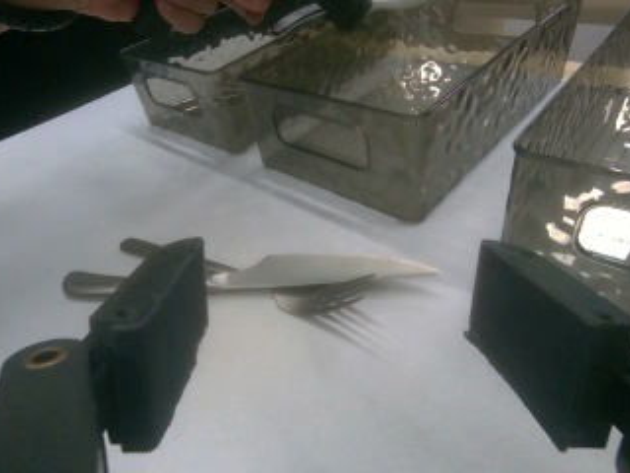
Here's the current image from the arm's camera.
- Point (591, 249) is how far from the camera?
- 203 mm
- Given the fork seen at (317, 298) and point (599, 194), return the one closer to the camera.
- point (599, 194)
- How far would I have to move to get from the fork seen at (317, 298) to point (178, 440) in a straight line?
- 100 mm
- How far is point (503, 267) from me, looking through this camera?
- 91 mm
- Work out how far point (115, 188) is from the camera's viewpoint.
- 365 mm
- How far is point (178, 440) from me, looking through this camera?
- 191 mm
- What's the range from the camera to point (556, 385)?
- 77 mm
- How far does point (256, 205) lie from the point of view of this shot?
- 319 mm
